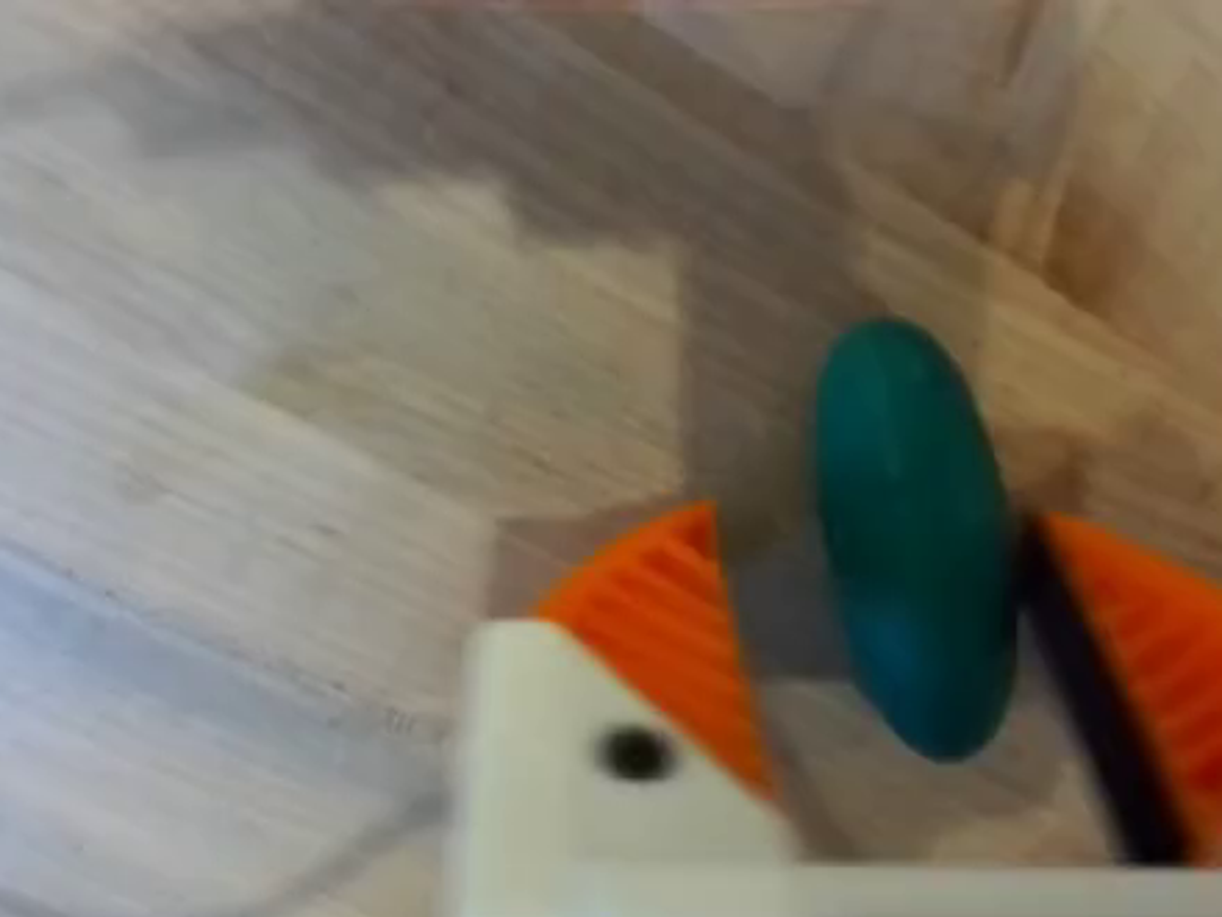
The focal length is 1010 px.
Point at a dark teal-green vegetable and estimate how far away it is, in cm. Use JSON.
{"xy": [912, 501], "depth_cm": 17.5}
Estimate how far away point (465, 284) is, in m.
0.182
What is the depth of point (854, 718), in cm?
21.7
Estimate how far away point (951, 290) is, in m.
0.191
